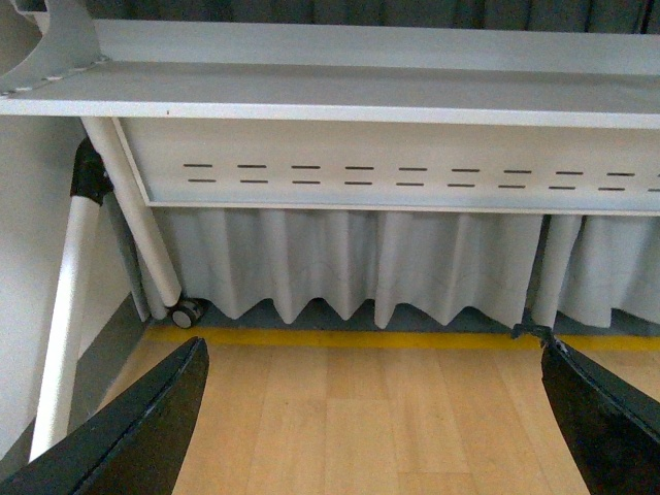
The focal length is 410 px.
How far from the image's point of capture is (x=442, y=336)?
0.893 meters

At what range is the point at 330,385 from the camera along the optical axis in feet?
2.601

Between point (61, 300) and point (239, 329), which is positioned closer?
point (61, 300)

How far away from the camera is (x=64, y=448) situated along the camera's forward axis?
0.065m

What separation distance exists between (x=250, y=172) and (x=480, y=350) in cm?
59.0

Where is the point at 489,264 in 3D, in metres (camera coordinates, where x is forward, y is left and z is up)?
(0.877, -0.340, -0.024)

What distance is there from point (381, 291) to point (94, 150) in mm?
578

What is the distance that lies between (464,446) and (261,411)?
1.175 ft

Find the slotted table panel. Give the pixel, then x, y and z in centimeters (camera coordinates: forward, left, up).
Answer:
(392, 175), at (70.0, -10.6, 13.2)

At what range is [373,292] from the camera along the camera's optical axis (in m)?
0.909

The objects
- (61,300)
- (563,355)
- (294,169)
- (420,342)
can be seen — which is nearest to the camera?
(563,355)

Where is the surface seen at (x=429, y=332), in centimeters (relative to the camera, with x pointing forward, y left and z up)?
(90.3, -21.9, -17.4)

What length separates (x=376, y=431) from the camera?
2.348ft

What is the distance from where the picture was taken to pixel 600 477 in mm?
78

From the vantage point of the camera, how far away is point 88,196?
638 mm

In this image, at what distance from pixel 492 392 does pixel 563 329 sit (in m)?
0.249

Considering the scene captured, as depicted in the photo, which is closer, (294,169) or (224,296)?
(294,169)

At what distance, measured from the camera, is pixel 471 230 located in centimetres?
84.0
